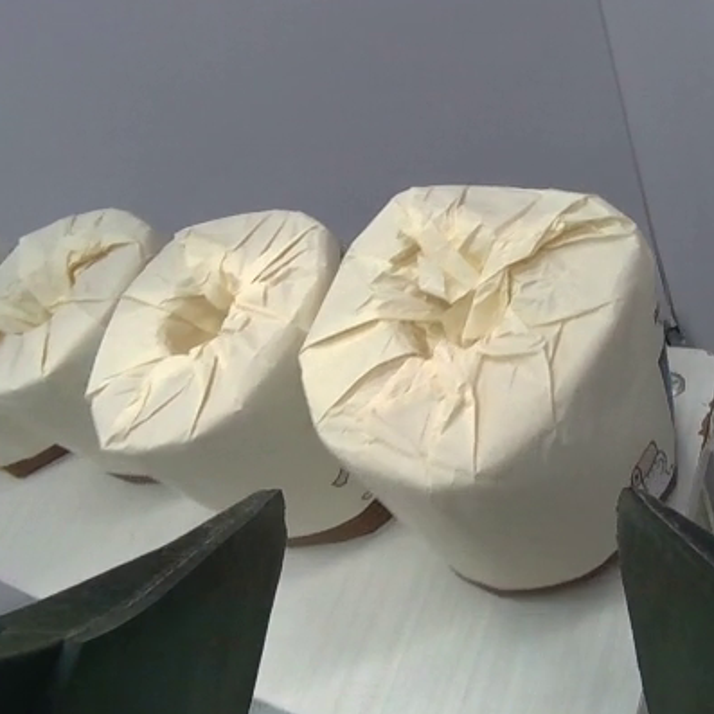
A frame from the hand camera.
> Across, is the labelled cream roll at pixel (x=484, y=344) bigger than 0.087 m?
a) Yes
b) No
a)
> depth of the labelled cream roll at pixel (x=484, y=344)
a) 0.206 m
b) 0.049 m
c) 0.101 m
a)
